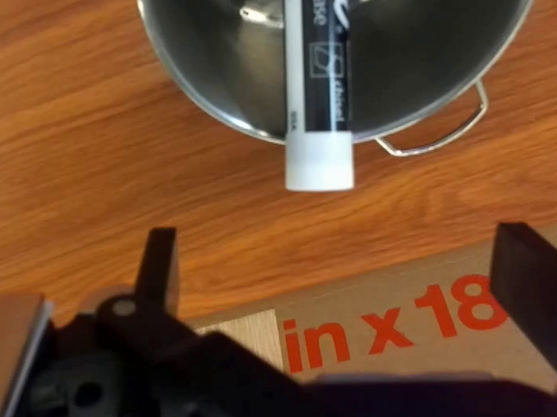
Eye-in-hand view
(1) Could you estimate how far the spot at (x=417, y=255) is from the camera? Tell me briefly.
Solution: The camera is separated from the spot at (x=417, y=255) by 31.5 cm.
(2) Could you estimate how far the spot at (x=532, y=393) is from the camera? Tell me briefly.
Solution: The camera is separated from the spot at (x=532, y=393) by 9.9 cm.
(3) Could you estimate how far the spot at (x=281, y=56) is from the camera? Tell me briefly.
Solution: The camera is separated from the spot at (x=281, y=56) by 19.3 cm.
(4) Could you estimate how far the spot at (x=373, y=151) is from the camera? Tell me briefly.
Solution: The camera is separated from the spot at (x=373, y=151) by 25.9 cm.
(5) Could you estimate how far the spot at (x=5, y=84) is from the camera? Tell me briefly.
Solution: The camera is separated from the spot at (x=5, y=84) by 22.0 cm.
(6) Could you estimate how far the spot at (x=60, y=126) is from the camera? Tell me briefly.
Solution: The camera is separated from the spot at (x=60, y=126) by 23.7 cm.
